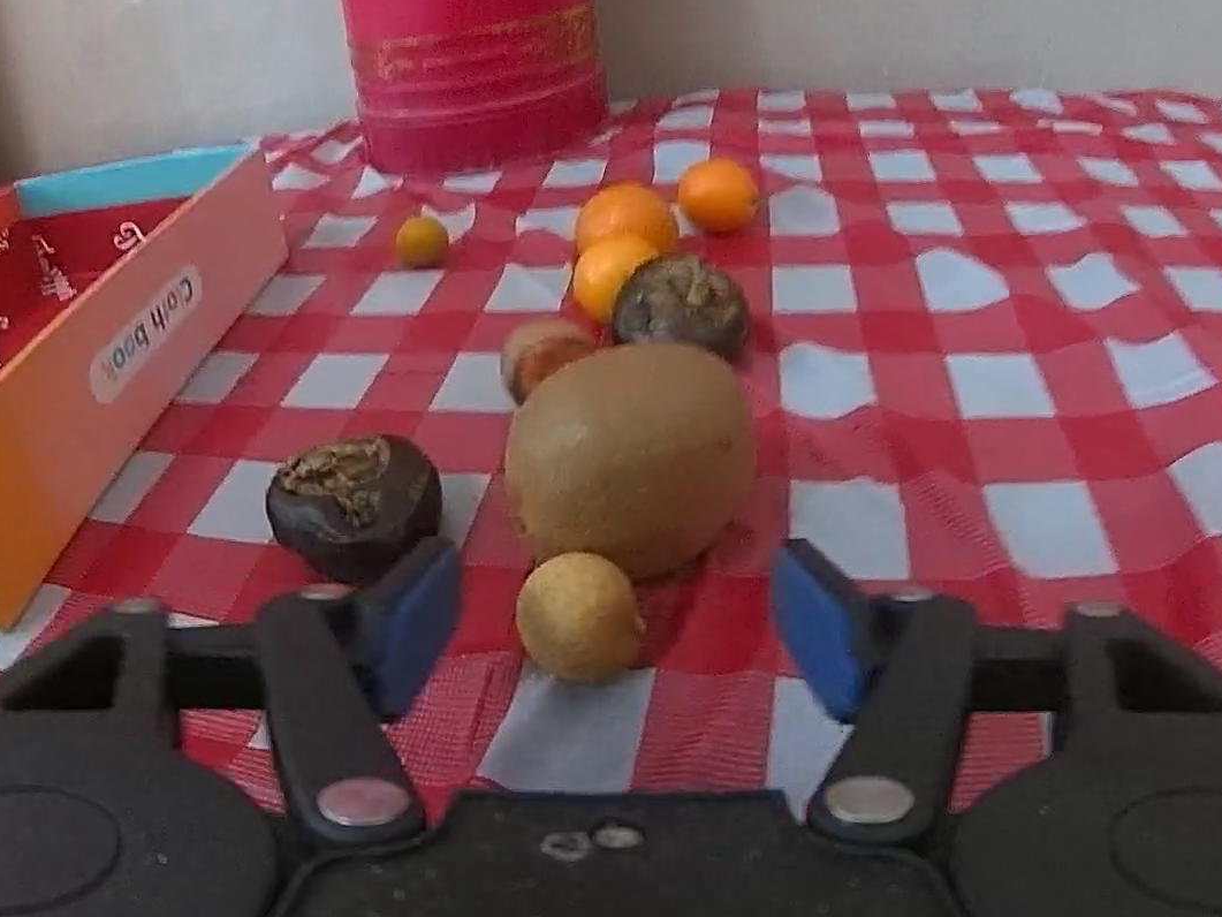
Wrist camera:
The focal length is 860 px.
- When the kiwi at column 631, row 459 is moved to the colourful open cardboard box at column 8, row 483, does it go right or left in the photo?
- left
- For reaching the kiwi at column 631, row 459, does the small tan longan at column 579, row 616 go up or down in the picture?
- up
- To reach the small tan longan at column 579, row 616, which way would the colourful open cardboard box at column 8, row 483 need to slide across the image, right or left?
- right
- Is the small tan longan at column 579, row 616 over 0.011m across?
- yes
